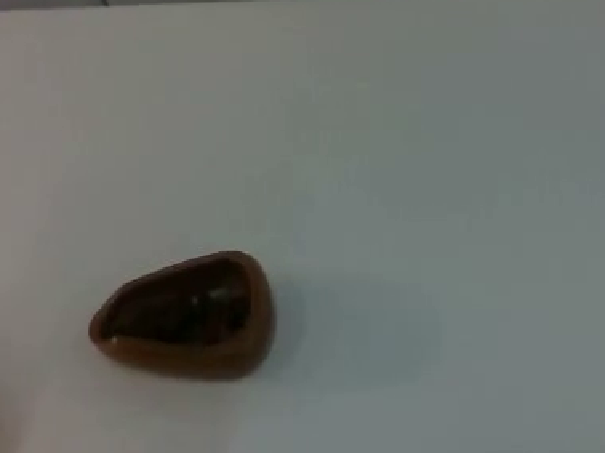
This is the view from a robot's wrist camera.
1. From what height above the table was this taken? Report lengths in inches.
15.3
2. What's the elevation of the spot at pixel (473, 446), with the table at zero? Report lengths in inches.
0.0
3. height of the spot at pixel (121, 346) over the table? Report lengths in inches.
0.8
